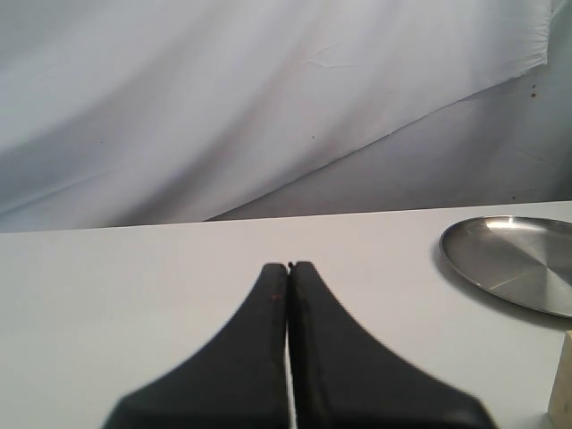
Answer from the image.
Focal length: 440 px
What's the camera depth reading for the point at (394,33)? Give it in meters. Just the number.

0.662

How far does the point at (394,33) sit from the point at (322,236)? Give it in meters. Just the number.

0.347

Depth check: is the point at (19,323) in front of the point at (322,236) from the camera's point of view?

Yes.

Give me the depth of the point at (29,404). Give it in meters. Just the number.

0.295

What is the depth value of the point at (209,298)? Give it in meters. Just the number.

0.403

Estimate depth: the point at (221,117). Give it in meters. Just the number.

0.673

0.4 m: is the point at (424,93) farther than that from the camera?

Yes.

What is the distance between the point at (424,93) and the point at (221,117), measured point to point? Give it in meters. Just the number.

0.325

